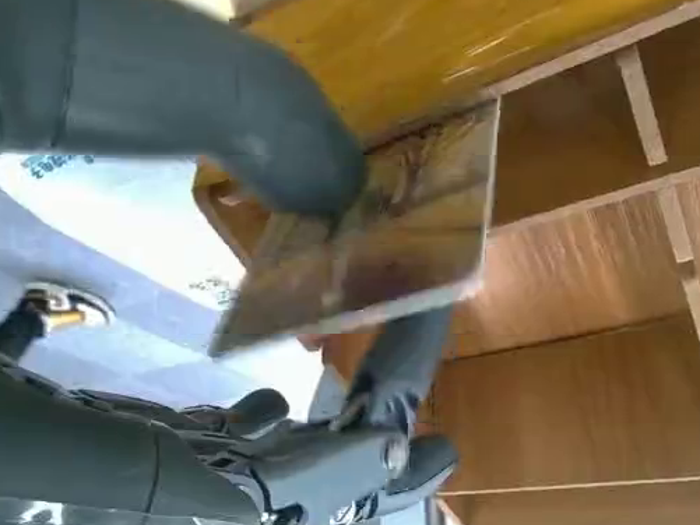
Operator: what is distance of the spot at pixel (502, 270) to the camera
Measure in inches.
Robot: roughly 8.0 in
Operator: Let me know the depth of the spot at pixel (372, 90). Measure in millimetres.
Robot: roughly 133 mm
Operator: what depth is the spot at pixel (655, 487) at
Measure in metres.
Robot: roughly 0.198 m
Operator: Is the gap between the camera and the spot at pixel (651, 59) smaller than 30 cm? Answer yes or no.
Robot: yes
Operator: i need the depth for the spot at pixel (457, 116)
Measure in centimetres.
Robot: roughly 12.0 cm
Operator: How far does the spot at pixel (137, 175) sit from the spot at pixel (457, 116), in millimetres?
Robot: roughly 126 mm
